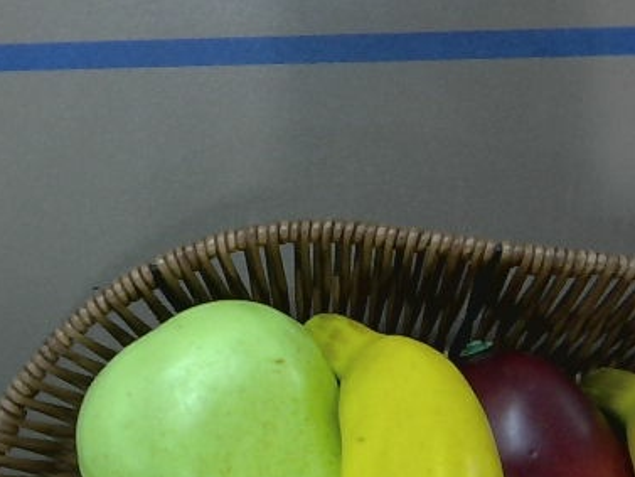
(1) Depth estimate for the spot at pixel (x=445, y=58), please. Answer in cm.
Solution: Somewhere near 28.5 centimetres.
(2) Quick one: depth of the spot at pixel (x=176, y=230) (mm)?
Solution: It's 276 millimetres away.
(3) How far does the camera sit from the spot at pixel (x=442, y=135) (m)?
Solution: Roughly 0.283 metres from the viewpoint.
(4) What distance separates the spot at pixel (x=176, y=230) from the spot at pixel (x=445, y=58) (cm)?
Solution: Roughly 11.4 centimetres.
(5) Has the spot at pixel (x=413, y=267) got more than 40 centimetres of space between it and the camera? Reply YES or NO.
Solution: NO
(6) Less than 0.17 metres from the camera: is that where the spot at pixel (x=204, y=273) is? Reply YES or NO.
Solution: NO
